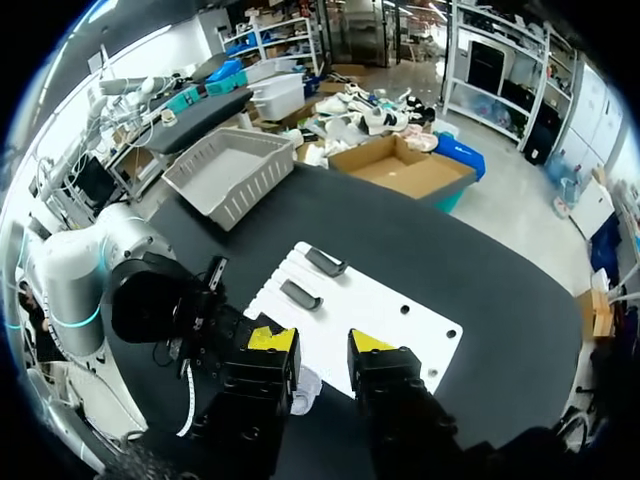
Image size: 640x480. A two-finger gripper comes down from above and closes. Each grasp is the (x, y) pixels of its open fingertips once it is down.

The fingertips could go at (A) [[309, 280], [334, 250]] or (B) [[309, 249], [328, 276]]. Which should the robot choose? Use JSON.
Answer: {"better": "A", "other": "finger_hits_object"}

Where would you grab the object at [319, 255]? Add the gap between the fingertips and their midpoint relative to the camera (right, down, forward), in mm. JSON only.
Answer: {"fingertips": [[319, 278], [334, 256]], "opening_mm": 41, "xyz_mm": [4, 24, 315]}

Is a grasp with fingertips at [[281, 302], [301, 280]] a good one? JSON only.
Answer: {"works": true}

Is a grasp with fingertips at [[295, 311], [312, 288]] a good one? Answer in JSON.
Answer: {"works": true}

